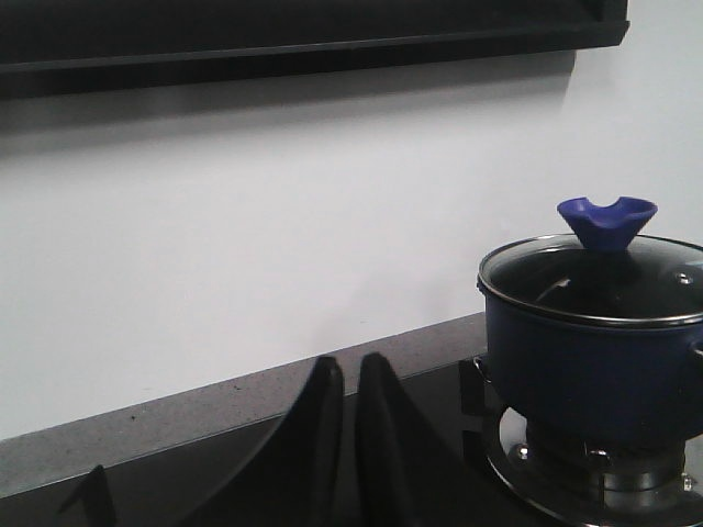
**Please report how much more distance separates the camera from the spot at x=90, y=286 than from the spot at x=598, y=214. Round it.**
approx. 13 cm

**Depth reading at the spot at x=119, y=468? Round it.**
approx. 45 cm

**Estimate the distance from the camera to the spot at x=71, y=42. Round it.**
approx. 40 cm

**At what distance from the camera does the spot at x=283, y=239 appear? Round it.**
approx. 56 cm

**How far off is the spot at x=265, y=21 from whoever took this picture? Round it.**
approx. 46 cm

